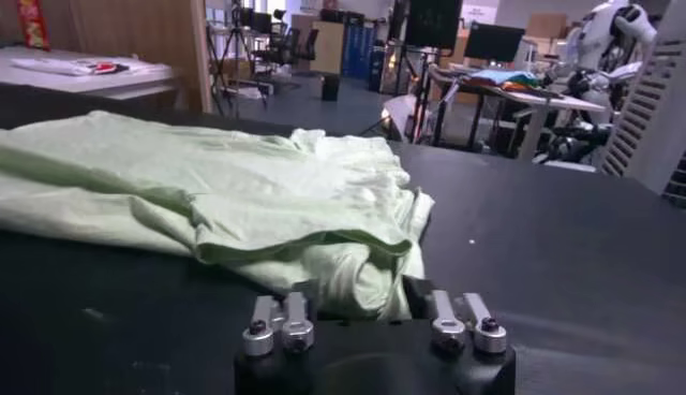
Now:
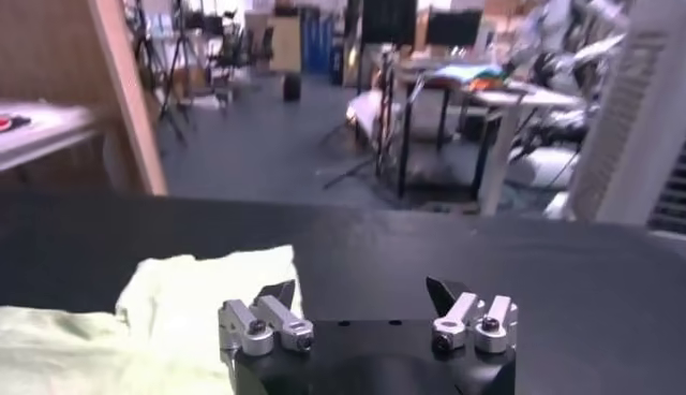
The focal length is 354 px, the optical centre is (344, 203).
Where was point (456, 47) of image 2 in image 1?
[493, 62]
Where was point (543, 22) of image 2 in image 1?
[583, 39]
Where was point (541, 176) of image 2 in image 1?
hidden
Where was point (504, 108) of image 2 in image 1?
[534, 107]
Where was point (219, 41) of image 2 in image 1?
[265, 38]
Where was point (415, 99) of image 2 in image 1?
[449, 99]
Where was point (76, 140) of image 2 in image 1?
[158, 90]
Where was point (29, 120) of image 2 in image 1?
[128, 68]
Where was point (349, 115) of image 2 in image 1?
[384, 115]
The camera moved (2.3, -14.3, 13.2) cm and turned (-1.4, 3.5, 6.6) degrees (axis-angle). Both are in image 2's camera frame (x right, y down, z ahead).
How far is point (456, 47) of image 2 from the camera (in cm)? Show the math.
Same point in image 1: (493, 62)
Lens distortion: small
Without the rotation = (493, 62) rotated by (1.4, -3.5, -6.6) degrees = (452, 40)
Disparity in y = 40 - 47 = -7 px, too small to triangulate
Depth ≈ 347.0 cm
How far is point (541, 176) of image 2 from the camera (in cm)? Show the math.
Same point in image 1: hidden, so can't triangulate
Depth ≈ 240.2 cm
